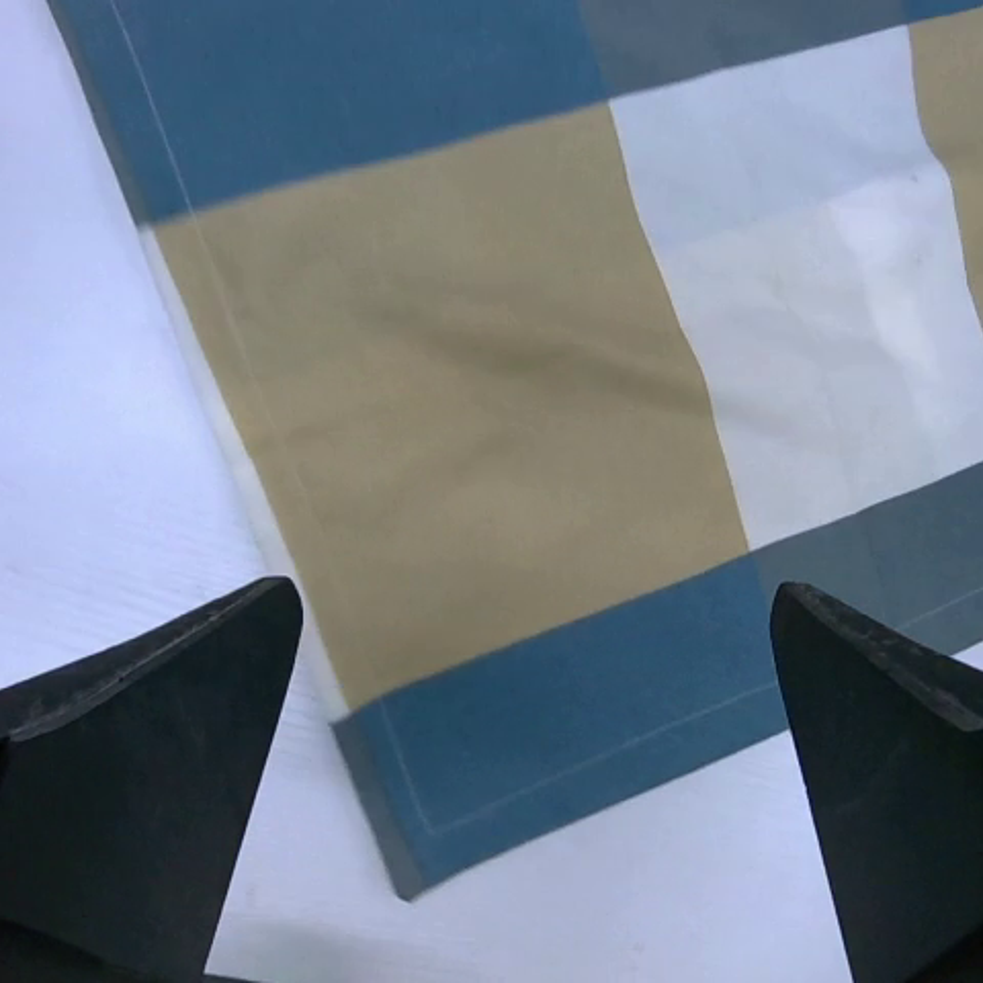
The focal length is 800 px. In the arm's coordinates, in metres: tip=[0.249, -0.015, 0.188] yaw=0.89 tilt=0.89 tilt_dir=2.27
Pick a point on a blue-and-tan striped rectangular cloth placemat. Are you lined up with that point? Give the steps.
Blue-and-tan striped rectangular cloth placemat: pixel (617, 316)
Where the gripper would land if lowered straight down: (454, 539)
Gap right in the image ≈ 0.064 m
Gap up in the image ≈ 0.089 m
Image right, in the arm's axes = (cos(yaw), sin(yaw)) = (cos(0.89), sin(0.89)) = (0.629, 0.777)
Image up, in the arm's axes = (-sin(yaw), cos(yaw)) = (-0.777, 0.629)
Move = gap right × image right + gap up × image up = 0.064 × (0.629, 0.777) + 0.089 × (-0.777, 0.629) = (-0.029, 0.106) m
Target = tip + move = (0.249, -0.015) + (-0.029, 0.106) = (0.220, 0.091) m
Distance to move = √((-0.029)² + 0.106²) = 0.110 m
Lined up (within 0.02 m)? 0.110 ≥ 0.02, so no
